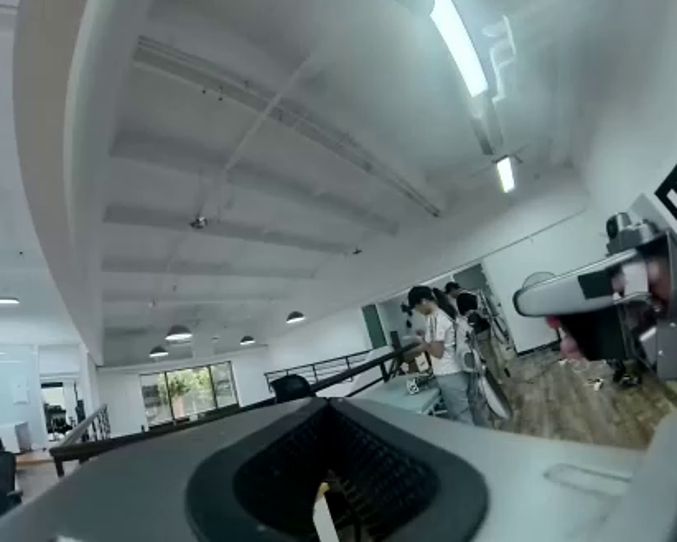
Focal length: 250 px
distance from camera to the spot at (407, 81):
2.02 metres
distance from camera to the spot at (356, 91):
2.05 metres
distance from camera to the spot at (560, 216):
3.33 metres
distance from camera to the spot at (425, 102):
2.27 metres
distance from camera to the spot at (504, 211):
3.78 metres
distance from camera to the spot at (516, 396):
2.55 metres
